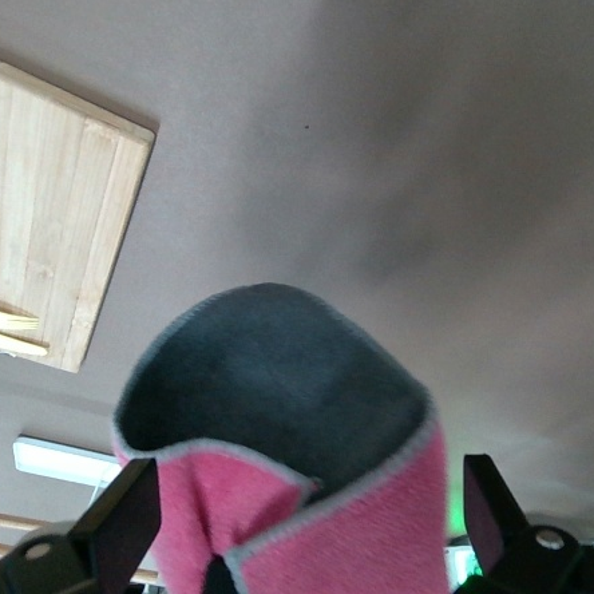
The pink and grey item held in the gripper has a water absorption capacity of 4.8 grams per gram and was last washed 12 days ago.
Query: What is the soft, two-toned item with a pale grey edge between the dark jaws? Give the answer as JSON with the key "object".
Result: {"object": "cloth"}
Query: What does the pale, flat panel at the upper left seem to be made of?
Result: Light-coloured wood
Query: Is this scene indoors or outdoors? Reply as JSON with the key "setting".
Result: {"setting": "indoors"}
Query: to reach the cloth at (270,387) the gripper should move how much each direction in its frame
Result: left 1 inch, up 0 inches, forward 3 inches
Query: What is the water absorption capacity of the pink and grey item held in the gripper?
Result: Its water absorption capacity is 4.8 grams per gram.
